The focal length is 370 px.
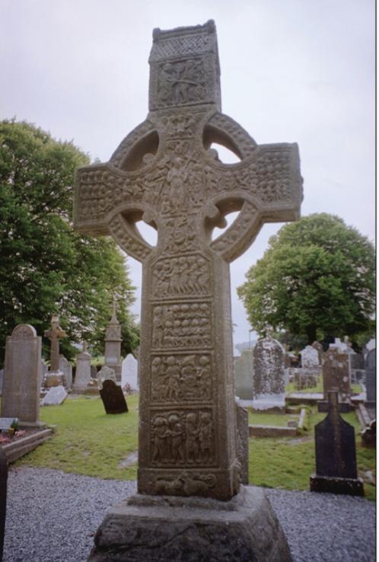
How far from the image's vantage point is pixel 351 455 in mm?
5516

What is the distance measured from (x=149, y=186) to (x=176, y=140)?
0.45 meters

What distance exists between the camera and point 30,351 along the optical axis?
30.9 ft

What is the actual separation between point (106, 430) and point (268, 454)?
4237 mm

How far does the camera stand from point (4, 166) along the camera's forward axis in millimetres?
15828

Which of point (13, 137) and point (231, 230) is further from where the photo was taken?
point (13, 137)

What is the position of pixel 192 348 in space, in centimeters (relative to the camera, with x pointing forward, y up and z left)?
(288, -52, -3)

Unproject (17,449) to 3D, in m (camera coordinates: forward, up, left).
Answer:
(7.51, -3.38, 3.44)

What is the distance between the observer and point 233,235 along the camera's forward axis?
299cm

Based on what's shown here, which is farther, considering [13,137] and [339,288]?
[339,288]

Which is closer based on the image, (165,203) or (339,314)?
(165,203)

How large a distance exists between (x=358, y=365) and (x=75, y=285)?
16811 millimetres

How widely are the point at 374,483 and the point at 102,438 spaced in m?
5.65

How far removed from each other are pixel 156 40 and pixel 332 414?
547 cm

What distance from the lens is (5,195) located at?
48.4 ft

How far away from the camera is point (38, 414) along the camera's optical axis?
364 inches

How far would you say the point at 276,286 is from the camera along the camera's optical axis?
25922 mm

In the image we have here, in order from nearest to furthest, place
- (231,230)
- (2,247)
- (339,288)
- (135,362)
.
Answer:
(231,230) < (2,247) < (135,362) < (339,288)

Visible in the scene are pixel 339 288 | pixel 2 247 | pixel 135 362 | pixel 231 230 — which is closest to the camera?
pixel 231 230

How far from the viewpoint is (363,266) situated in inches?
953

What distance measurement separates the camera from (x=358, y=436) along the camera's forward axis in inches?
334

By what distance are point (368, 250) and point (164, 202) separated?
977 inches

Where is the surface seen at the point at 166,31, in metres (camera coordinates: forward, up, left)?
(3.38, 2.25, 0.21)
